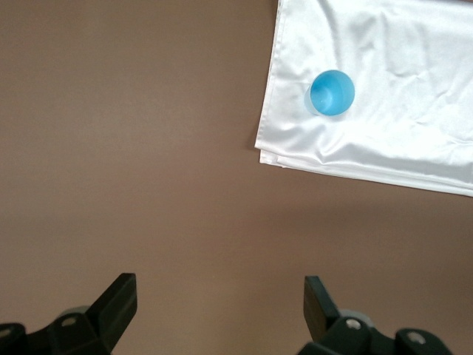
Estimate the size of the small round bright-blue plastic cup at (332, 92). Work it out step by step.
Physical size: about 8.1 cm
Endpoints: (332, 70), (332, 115)
Size in the image = 115 - 70 = 45 px
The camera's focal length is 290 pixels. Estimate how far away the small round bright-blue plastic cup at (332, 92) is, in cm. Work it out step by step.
Distance from the camera = focal length * physical size / size in the image = 290 * 8.1 / 45 = 52.2 cm
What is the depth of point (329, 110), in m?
0.538
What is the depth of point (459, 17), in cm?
53.3
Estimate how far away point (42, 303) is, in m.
0.609
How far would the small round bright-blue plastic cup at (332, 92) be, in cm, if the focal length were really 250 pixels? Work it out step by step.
Distance from the camera = focal length * physical size / size in the image = 250 * 8.1 / 45 = 45.0 cm
